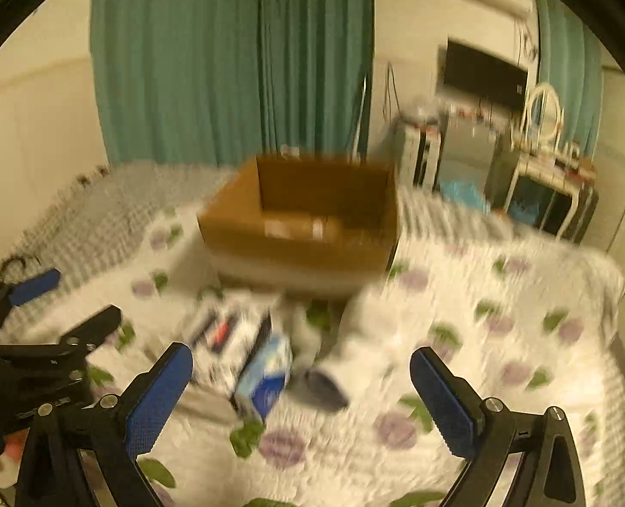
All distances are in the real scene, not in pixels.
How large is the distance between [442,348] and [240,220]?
0.316 metres

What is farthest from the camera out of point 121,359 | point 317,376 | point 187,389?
point 121,359

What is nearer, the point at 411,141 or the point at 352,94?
the point at 411,141

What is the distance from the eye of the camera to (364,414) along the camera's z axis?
0.687 ft

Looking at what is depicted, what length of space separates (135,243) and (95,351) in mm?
220

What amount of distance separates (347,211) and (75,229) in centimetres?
51.7

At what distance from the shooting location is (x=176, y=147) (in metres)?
1.128

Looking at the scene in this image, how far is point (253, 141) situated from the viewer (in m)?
1.935

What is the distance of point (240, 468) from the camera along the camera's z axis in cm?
16.8

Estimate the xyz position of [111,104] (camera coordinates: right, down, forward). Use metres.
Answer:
(-0.749, -0.589, 0.670)

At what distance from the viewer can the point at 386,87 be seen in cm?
166.1

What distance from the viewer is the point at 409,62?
58.62 inches

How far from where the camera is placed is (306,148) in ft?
6.935

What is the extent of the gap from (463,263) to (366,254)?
21.5 cm

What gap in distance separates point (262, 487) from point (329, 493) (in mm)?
57

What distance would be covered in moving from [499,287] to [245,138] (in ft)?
6.203

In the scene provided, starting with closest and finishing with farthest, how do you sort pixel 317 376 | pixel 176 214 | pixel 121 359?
pixel 317 376, pixel 121 359, pixel 176 214

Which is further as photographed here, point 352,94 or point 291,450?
point 352,94

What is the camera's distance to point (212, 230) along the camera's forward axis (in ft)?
0.869

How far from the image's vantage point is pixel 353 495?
151mm

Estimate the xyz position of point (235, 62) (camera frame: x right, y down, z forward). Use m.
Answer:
(-0.496, -1.301, 1.395)

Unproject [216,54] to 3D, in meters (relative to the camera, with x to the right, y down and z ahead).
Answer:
(-0.550, -1.210, 1.178)
